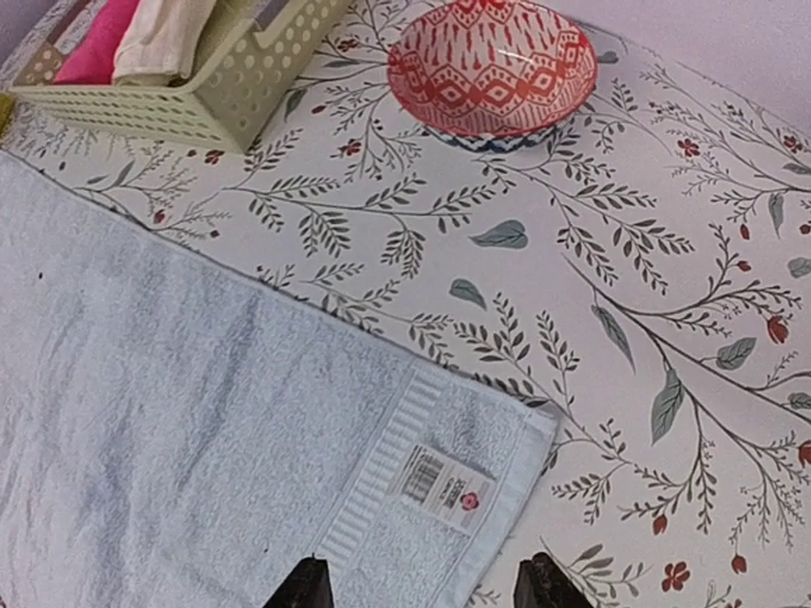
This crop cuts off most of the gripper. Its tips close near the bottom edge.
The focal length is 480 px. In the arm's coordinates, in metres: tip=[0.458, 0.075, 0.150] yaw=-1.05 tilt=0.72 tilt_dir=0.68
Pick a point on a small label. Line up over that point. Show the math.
Small label: pixel (434, 482)
Going straight down, the gripper lands at: (460, 510)
Gap right in the picture: about -0.012 m
Gap up in the picture: about 0.015 m
Picture right, in the arm's axes = (cos(yaw), sin(yaw)) = (cos(-1.05), sin(-1.05)) = (0.498, -0.867)
Picture up, in the arm's axes = (-sin(yaw), cos(yaw)) = (0.867, 0.498)
Move = gap right * picture right + gap up * picture up = -0.012 * (0.498, -0.867) + 0.015 * (0.867, 0.498) = (0.007, 0.018) m
Target = tip + move = (0.458, 0.075) + (0.007, 0.018) = (0.465, 0.093) m
Length of the move = sqrt(0.007^2 + 0.018^2) = 0.019 m
Lined up already (within 0.02 m)? 0.019 < 0.02, so yes
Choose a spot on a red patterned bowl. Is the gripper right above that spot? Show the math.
Red patterned bowl: pixel (490, 73)
Going straight down, the gripper lands at: (460, 510)
Gap right in the picture: about 0.036 m
Gap up in the picture: about 0.261 m
Picture right, in the arm's axes = (cos(yaw), sin(yaw)) = (cos(-1.05), sin(-1.05)) = (0.498, -0.867)
Picture up, in the arm's axes = (-sin(yaw), cos(yaw)) = (0.867, 0.498)
Move = gap right * picture right + gap up * picture up = 0.036 * (0.498, -0.867) + 0.261 * (0.867, 0.498) = (0.244, 0.099) m
Target = tip + move = (0.458, 0.075) + (0.244, 0.099) = (0.702, 0.174) m
Length of the move = sqrt(0.244^2 + 0.099^2) = 0.263 m
Lined up (within 0.02 m)? 0.263 >= 0.02, so no
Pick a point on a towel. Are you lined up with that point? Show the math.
Towel: pixel (157, 48)
Going straight down, the gripper lands at: (460, 510)
Gap right in the picture: about -0.224 m
Gap up in the picture: about 0.338 m
Picture right, in the arm's axes = (cos(yaw), sin(yaw)) = (cos(-1.05), sin(-1.05)) = (0.498, -0.867)
Picture up, in the arm's axes = (-sin(yaw), cos(yaw)) = (0.867, 0.498)
Move = gap right * picture right + gap up * picture up = -0.224 * (0.498, -0.867) + 0.338 * (0.867, 0.498) = (0.181, 0.363) m
Target = tip + move = (0.458, 0.075) + (0.181, 0.363) = (0.639, 0.438) m
Length of the move = sqrt(0.181^2 + 0.363^2) = 0.406 m
Lined up (within 0.02 m)? 0.406 >= 0.02, so no
